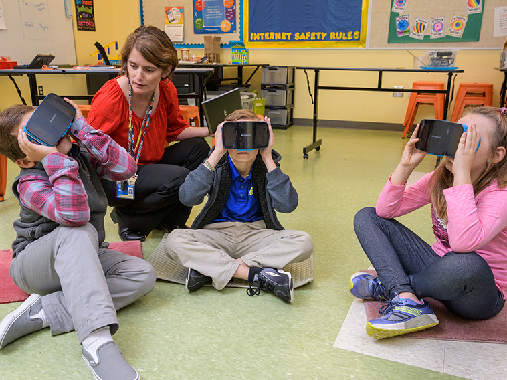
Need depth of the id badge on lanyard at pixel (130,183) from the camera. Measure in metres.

about 2.390 m

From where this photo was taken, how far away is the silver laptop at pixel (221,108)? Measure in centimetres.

about 232.6 cm

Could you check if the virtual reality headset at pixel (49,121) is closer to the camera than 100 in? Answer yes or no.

yes

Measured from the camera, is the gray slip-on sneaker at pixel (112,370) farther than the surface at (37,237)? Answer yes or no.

no

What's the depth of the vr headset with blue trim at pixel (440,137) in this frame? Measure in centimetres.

about 172.8 cm

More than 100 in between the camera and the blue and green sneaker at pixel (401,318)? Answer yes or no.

no

